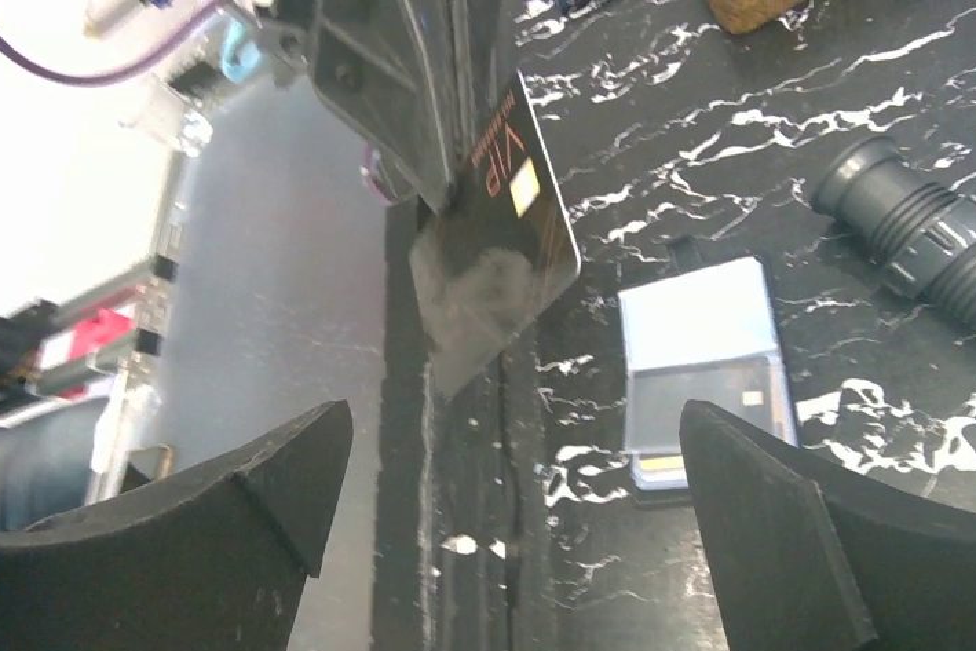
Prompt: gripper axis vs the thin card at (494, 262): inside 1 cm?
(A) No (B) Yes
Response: A

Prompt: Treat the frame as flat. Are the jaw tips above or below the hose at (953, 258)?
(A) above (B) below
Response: B

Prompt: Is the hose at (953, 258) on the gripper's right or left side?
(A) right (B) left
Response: A

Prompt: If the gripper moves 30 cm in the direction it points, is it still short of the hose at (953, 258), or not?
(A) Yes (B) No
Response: B

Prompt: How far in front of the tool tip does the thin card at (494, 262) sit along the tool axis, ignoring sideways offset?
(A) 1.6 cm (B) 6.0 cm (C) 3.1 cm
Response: C

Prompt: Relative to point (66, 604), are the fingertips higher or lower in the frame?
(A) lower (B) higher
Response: B

